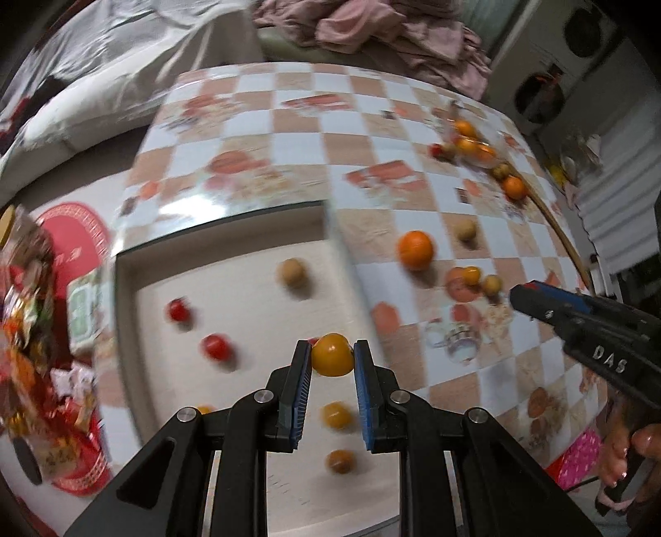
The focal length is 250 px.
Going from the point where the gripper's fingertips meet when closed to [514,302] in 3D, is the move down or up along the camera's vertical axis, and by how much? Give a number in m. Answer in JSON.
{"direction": "up", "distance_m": 0.020}

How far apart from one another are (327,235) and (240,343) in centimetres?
12.7

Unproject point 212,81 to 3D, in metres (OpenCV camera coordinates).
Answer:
(-0.214, -0.357, 0.311)

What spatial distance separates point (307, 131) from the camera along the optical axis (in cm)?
29.5

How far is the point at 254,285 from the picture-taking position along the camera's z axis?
8.57 inches

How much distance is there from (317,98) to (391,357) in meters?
0.380

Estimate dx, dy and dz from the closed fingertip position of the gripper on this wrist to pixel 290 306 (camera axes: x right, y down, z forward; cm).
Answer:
(-3.6, -1.4, 8.7)

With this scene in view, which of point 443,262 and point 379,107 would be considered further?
point 379,107

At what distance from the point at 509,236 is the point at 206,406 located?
0.418m

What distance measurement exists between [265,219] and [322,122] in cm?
19.3

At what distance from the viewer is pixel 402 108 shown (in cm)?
35.6

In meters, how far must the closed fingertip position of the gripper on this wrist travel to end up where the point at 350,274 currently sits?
0.092

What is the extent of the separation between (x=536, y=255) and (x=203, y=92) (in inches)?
23.89

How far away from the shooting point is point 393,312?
0.235 meters

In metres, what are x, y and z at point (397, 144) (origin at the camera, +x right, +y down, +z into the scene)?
(0.091, -0.194, 0.315)

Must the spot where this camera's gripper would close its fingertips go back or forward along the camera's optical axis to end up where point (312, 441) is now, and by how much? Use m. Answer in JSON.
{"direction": "forward", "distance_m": 0.051}

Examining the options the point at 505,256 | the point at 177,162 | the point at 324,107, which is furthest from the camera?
the point at 324,107

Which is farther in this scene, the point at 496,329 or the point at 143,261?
the point at 496,329

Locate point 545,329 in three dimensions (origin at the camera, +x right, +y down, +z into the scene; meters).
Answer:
(0.302, 0.068, 0.265)

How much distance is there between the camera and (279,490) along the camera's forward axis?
160mm

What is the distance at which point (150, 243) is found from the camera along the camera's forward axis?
18.2 cm

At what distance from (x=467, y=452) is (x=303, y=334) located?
0.557ft

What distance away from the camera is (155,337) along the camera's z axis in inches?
7.28

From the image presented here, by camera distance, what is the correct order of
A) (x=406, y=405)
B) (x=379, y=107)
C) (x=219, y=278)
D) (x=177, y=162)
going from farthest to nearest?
(x=379, y=107) > (x=177, y=162) > (x=219, y=278) > (x=406, y=405)

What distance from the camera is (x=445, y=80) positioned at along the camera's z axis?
2.055 feet

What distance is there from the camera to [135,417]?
0.442 feet

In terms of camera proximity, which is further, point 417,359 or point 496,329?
point 496,329
